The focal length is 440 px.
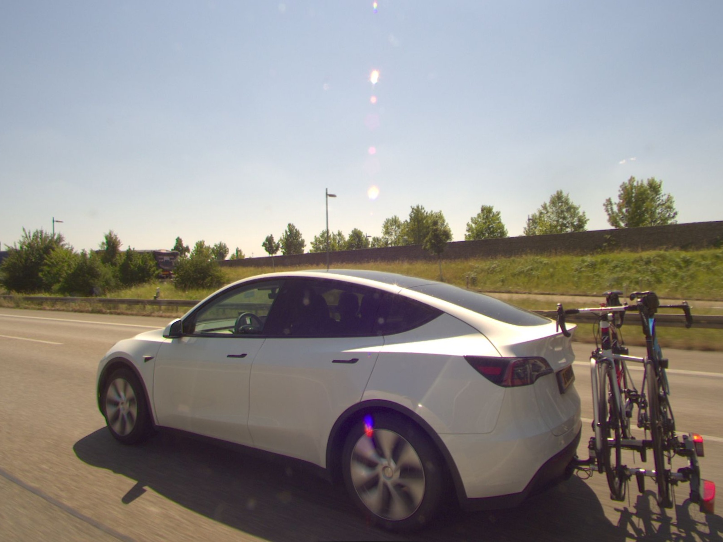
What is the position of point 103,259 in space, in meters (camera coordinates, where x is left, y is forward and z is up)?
(21.21, 36.83, 0.92)

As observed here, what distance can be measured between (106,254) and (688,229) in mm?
43882

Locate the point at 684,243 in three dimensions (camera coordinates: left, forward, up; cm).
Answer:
(-2215, 3021, 183)

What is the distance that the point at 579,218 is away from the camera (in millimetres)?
57159

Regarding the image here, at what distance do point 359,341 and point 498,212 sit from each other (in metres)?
68.1

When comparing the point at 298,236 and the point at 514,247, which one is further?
the point at 298,236

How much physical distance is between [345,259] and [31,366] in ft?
147

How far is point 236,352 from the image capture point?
350cm

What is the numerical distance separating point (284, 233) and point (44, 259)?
3004cm

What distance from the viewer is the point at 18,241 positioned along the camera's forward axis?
38907 millimetres

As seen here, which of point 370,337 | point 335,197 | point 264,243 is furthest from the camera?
point 264,243

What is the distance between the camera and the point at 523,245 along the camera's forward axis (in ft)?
125

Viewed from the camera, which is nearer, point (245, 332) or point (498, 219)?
point (245, 332)

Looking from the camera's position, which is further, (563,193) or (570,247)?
(563,193)

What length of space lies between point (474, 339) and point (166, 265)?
44.2 metres

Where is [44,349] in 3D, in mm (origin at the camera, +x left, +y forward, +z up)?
(7416, 10462, -1777)

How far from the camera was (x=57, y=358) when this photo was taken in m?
9.30

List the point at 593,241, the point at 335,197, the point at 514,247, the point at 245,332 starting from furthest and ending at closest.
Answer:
the point at 514,247, the point at 593,241, the point at 335,197, the point at 245,332

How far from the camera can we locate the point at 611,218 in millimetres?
34073

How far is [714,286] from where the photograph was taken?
25216mm

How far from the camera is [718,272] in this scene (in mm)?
26292

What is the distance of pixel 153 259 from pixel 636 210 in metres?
37.7

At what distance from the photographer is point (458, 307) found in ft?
8.96
